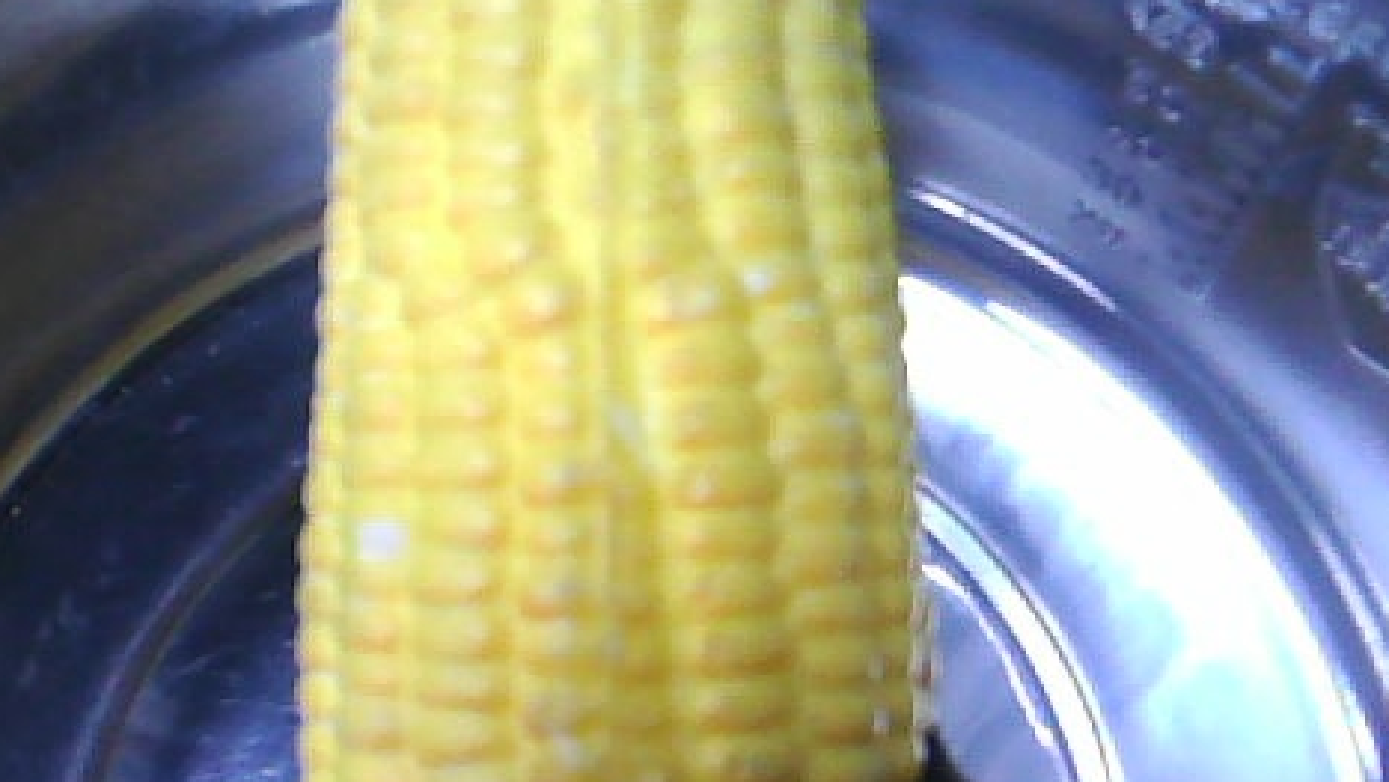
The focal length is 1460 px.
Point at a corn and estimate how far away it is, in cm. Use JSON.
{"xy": [617, 700], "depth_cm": 9.2}
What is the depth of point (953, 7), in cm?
15.1
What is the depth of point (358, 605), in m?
0.097
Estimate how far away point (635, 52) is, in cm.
10.0
